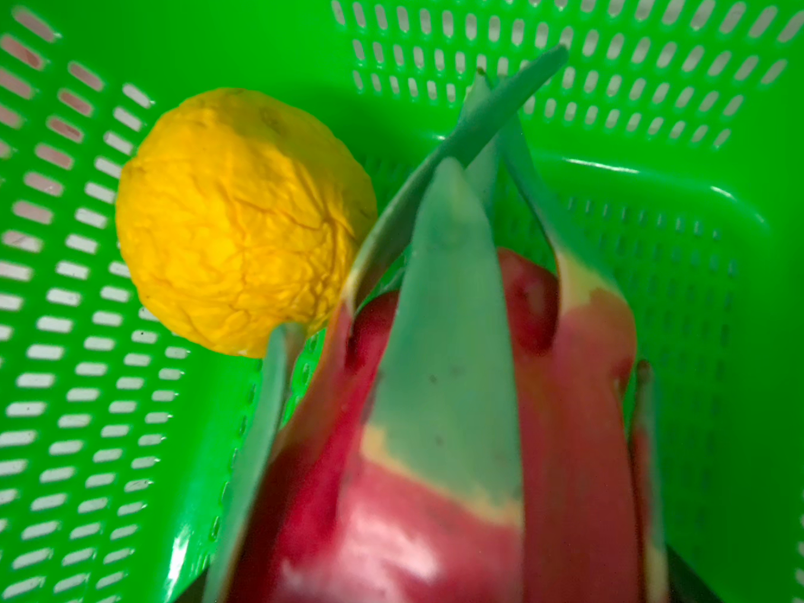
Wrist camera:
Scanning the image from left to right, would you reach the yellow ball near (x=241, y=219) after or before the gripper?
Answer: Before
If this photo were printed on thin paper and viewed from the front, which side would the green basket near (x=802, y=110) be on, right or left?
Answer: Right
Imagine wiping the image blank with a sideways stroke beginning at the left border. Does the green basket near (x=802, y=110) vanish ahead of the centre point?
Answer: No
